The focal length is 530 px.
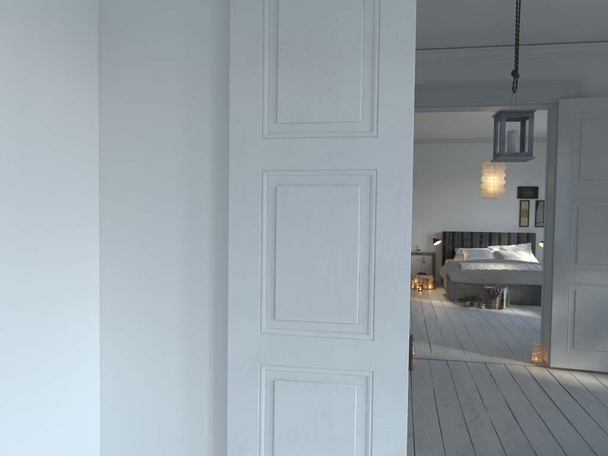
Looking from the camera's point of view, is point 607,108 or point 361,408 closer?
point 361,408

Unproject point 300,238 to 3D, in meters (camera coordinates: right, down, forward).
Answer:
(-0.01, 0.00, 1.91)

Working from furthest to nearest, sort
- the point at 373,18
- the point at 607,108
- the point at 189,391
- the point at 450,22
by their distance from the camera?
the point at 607,108, the point at 450,22, the point at 189,391, the point at 373,18

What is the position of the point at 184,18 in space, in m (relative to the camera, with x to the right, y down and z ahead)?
(-0.46, -0.85, 2.03)

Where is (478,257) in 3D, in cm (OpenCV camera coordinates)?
(307, 36, 929)

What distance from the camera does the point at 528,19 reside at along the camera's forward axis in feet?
13.0

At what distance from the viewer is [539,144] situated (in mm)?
9857

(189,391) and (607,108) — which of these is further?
(607,108)

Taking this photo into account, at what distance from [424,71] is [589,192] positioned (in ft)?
5.82

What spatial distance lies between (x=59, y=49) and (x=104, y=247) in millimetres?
759

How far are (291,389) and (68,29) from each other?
1.54 metres

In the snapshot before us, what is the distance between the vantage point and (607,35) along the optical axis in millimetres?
4284

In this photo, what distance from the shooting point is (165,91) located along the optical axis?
2058 mm

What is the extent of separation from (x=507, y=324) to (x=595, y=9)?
154 inches

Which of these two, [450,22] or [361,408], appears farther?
[450,22]

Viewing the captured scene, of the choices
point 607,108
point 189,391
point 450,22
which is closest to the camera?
point 189,391

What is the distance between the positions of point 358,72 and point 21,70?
1.11 meters

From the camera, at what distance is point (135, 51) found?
207 cm

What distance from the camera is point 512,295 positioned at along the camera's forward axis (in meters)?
7.96

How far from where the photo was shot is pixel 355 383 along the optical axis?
74.7 inches

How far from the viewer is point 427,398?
3837 mm

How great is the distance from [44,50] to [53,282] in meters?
0.80

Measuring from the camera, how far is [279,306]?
1.93 metres
